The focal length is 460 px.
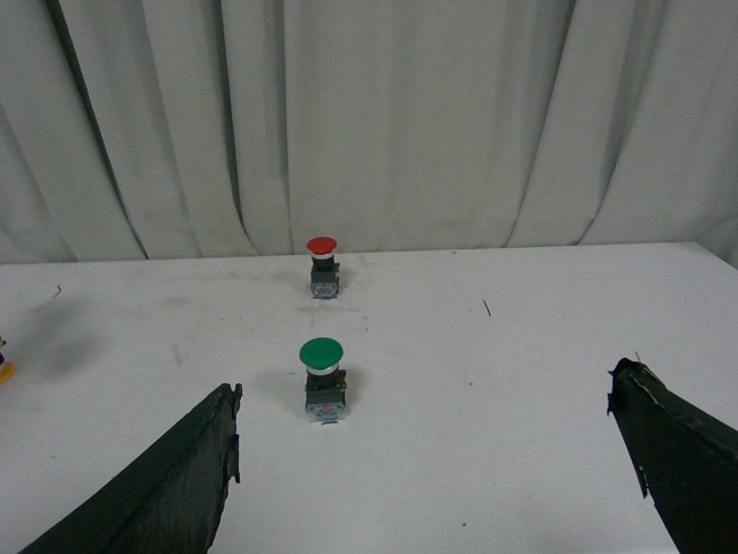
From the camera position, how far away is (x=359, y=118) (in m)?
0.59

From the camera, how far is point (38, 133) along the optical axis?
577 millimetres

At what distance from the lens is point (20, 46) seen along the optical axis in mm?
524

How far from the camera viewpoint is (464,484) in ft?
1.22

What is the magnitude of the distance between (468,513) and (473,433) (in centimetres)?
7.9

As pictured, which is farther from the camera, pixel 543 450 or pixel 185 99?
pixel 185 99

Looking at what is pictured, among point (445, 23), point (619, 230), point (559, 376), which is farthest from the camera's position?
point (619, 230)

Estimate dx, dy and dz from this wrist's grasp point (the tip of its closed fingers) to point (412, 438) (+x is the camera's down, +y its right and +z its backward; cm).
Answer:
(11.8, 3.0, -31.3)

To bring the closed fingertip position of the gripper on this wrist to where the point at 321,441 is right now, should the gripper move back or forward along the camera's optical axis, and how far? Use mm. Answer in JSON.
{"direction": "forward", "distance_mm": 311}

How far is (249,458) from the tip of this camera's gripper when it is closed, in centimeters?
34.3

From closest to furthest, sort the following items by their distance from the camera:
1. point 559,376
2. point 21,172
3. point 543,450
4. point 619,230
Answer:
1. point 543,450
2. point 559,376
3. point 21,172
4. point 619,230

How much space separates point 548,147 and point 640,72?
13.7 cm

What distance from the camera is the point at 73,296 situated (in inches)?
24.56

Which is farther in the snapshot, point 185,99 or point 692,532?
point 185,99

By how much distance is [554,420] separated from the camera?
16.83 inches

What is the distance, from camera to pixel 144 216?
2.144 ft

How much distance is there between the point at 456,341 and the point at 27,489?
0.42 meters

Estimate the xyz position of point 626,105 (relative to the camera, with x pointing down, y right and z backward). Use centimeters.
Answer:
(-23.0, 33.4, -59.1)

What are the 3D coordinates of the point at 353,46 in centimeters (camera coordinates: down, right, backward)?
(-27.8, -1.9, -53.9)

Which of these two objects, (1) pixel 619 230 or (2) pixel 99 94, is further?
(1) pixel 619 230

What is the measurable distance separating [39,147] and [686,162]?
2.856 ft

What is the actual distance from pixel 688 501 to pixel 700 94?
67.6 cm

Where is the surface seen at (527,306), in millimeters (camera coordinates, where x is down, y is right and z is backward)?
(31, 203, -590)

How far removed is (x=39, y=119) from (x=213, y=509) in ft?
2.17

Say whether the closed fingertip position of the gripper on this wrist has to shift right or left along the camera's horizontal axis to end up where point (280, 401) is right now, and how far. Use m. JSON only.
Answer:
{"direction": "left", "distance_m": 0.096}

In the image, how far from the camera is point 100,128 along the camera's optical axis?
571 millimetres

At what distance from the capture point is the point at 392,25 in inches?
20.85
